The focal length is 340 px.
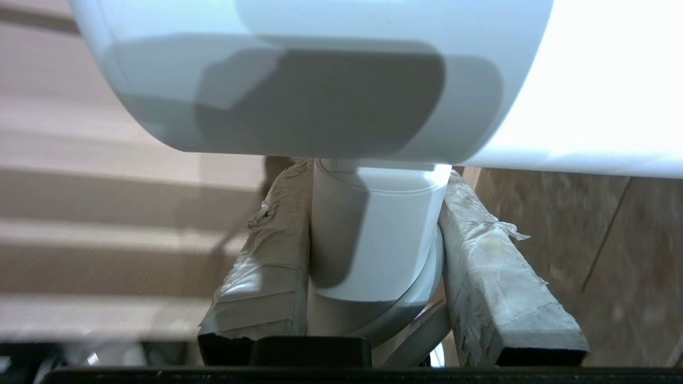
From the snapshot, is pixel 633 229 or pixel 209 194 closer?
pixel 633 229

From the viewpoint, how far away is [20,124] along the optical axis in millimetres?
338

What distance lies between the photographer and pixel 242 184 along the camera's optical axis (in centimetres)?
40.5

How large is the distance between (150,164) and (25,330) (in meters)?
0.196

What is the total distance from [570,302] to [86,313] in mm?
393

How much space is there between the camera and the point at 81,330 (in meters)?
0.225

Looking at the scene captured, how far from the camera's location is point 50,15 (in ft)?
1.003

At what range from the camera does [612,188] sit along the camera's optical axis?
11.16 inches

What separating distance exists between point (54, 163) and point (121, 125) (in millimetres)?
83

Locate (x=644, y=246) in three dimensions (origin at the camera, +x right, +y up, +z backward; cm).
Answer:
(22.9, -4.0, -25.7)

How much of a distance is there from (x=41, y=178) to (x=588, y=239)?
1.760ft

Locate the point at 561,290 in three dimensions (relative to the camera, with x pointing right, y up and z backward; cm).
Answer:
(20.8, -9.3, -32.3)

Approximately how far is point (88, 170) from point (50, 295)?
0.172 metres

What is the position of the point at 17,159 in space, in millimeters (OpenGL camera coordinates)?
(-333, 34, -350)

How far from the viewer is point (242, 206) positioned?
388 millimetres

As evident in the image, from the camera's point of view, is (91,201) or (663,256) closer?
(663,256)

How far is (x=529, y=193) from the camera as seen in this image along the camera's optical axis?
1.222ft

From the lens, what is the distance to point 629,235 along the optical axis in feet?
0.876

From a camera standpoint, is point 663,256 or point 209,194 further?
point 209,194

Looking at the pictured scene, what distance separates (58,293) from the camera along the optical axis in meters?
0.244

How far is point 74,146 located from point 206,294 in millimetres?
229
